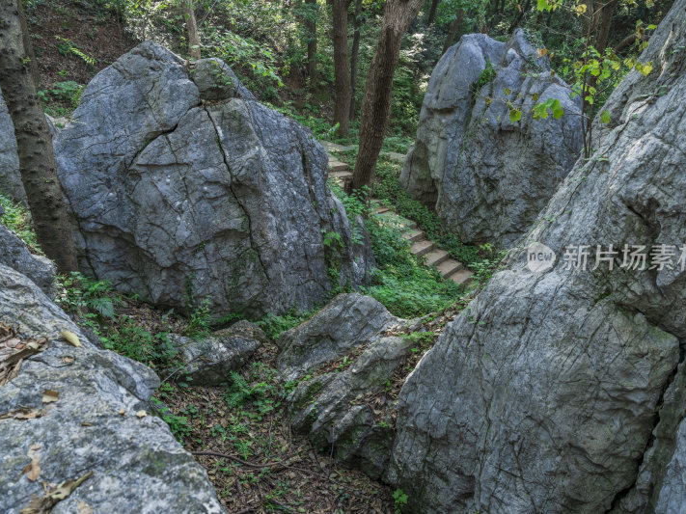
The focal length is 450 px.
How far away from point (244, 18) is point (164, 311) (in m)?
10.4

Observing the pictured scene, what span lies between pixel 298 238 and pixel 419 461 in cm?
393

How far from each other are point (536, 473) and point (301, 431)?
2.48m

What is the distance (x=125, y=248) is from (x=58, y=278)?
1610mm

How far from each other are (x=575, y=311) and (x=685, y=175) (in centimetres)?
124

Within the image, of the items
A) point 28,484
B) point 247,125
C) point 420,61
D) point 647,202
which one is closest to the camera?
point 28,484

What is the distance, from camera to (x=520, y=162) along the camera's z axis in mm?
10415

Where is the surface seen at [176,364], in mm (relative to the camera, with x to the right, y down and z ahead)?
(-1933, 1242, 5305)

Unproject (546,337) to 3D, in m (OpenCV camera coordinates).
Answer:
(1.67, 0.66, 3.67)

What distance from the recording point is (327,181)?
8.10m

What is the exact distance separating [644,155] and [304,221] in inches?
196

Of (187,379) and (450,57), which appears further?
(450,57)

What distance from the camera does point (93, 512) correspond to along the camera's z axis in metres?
2.13

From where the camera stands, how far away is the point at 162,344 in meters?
5.41

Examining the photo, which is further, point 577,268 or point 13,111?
point 13,111

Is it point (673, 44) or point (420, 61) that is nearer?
point (673, 44)

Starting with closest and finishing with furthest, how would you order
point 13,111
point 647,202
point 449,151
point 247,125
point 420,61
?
point 647,202, point 13,111, point 247,125, point 449,151, point 420,61

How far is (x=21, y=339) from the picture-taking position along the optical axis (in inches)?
121

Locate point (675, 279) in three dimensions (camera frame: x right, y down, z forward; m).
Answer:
(2.41, 0.16, 3.21)

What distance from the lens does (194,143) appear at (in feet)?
21.0

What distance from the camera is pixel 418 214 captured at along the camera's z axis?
38.4ft

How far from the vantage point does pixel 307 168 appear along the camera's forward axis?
24.9ft

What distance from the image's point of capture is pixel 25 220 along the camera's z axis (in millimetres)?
5750
